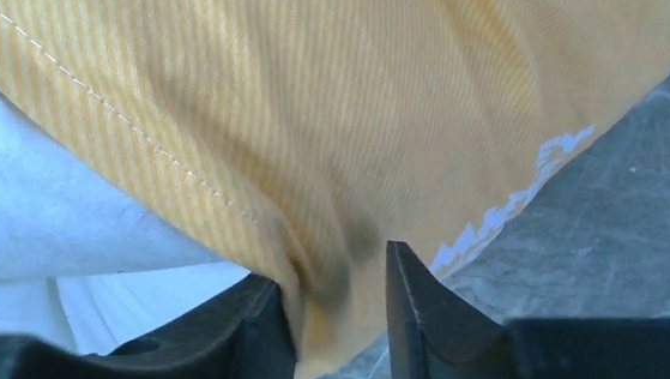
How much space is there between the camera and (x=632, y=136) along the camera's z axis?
0.435 meters

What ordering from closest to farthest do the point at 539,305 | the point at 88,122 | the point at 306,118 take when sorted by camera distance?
the point at 88,122, the point at 306,118, the point at 539,305

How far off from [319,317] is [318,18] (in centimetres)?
7.9

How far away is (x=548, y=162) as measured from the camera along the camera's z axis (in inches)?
8.42

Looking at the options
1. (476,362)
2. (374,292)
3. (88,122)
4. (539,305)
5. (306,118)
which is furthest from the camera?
(539,305)

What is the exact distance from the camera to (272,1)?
0.127 meters

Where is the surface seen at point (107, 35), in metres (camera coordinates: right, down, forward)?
(-0.048, -0.033, 0.113)

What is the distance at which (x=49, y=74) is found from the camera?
0.362 ft

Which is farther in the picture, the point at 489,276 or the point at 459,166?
the point at 489,276

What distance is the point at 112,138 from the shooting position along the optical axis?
11.2 cm

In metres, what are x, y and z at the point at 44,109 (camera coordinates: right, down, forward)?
(-0.060, -0.016, 0.111)

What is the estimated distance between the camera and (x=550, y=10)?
0.174 metres

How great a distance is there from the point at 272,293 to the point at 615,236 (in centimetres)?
40.0

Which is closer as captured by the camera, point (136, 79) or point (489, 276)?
point (136, 79)

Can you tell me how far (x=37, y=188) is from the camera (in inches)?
4.66

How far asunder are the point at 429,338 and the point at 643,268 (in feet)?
1.371

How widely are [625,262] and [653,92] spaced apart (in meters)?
0.154

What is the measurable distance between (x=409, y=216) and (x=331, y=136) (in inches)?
1.68

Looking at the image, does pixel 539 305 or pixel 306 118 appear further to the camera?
pixel 539 305

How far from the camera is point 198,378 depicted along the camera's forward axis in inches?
2.40

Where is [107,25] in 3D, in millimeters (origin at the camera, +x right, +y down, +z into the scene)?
(-48, -35, 113)

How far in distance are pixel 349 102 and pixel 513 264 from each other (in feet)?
1.076

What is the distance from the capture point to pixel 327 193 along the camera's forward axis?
138mm
